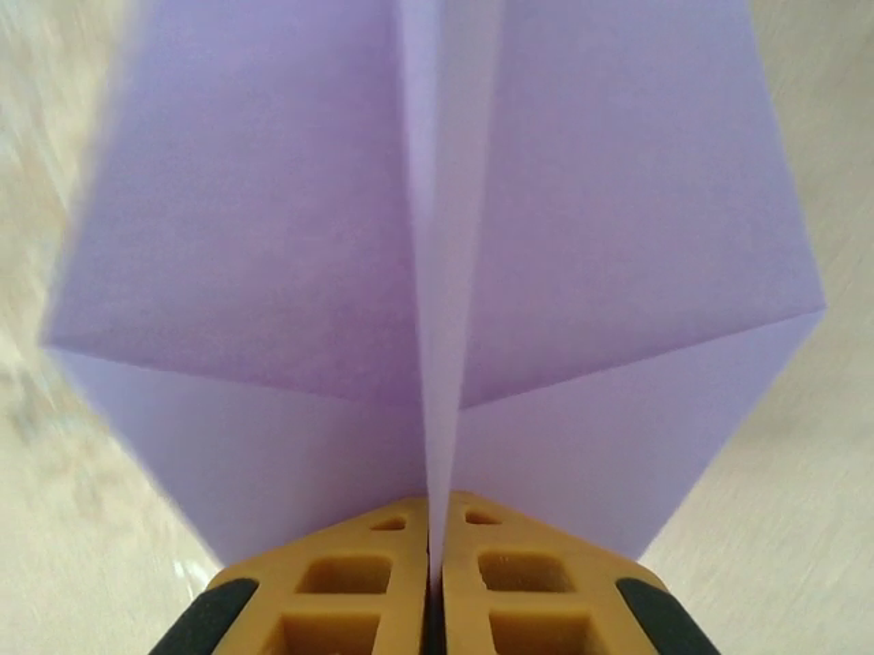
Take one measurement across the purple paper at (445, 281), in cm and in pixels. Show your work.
True size ≈ 15.6 cm
Endpoints: (63, 281), (818, 281)
Size in pixels = 818 − 63 = 755 px
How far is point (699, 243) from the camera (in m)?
0.082
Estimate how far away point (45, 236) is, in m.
0.125
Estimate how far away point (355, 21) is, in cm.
9.5
